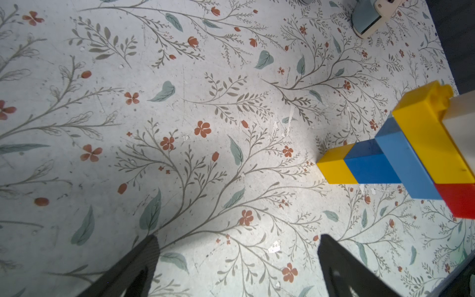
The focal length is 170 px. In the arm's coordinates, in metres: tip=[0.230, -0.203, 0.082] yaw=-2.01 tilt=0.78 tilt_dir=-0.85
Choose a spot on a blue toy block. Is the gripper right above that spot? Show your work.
Blue toy block: at (393, 142)
Spot straight below the gripper: (210, 222)
Gap right in the picture: about 0.130 m
Gap up in the picture: about 0.061 m
Picture right, in the arm's axes = (cos(yaw), sin(yaw)) = (cos(-2.01), sin(-2.01)) = (-0.425, -0.905)
Picture up, in the arm's axes = (-sin(yaw), cos(yaw)) = (0.905, -0.425)
Move = gap right * picture right + gap up * picture up = 0.130 * (-0.425, -0.905) + 0.061 * (0.905, -0.425) = (0.000, -0.144) m
Goal = tip + move = (0.230, -0.203) + (0.000, -0.144) = (0.230, -0.347) m
Distance to move = sqrt(0.000^2 + (-0.144)^2) = 0.144 m
Lined up (within 0.02 m)? 0.144 >= 0.02, so no
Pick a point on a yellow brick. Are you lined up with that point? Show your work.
Yellow brick: at (332, 165)
Spot straight below the gripper: (210, 222)
Gap right in the picture: about 0.140 m
Gap up in the picture: about 0.054 m
Picture right, in the arm's axes = (cos(yaw), sin(yaw)) = (cos(-2.01), sin(-2.01)) = (-0.425, -0.905)
Picture up, in the arm's axes = (-sin(yaw), cos(yaw)) = (0.905, -0.425)
Move = gap right * picture right + gap up * picture up = 0.140 * (-0.425, -0.905) + 0.054 * (0.905, -0.425) = (-0.011, -0.150) m
Goal = tip + move = (0.230, -0.203) + (-0.011, -0.150) = (0.219, -0.353) m
Distance to move = sqrt((-0.011)^2 + (-0.150)^2) = 0.150 m
Lined up (within 0.02 m)? 0.150 >= 0.02, so no
